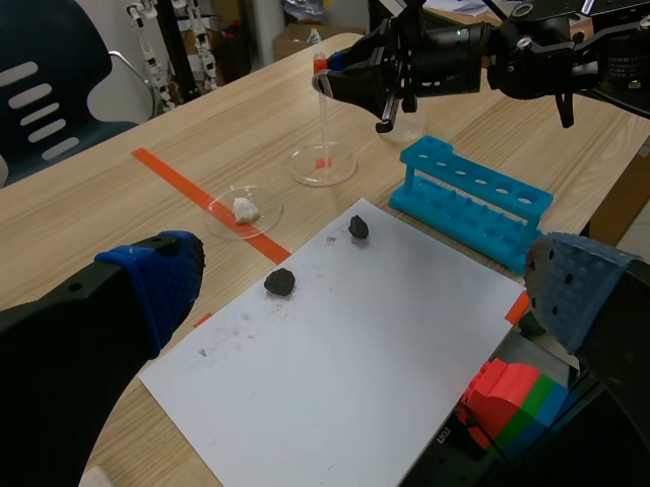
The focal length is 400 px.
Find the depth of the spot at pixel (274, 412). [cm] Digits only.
30.8
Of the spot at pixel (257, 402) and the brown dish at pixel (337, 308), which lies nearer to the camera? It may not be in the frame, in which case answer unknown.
unknown
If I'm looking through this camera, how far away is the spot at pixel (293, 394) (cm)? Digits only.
31.7
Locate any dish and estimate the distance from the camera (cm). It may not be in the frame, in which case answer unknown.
(321, 163), 52.8 centimeters
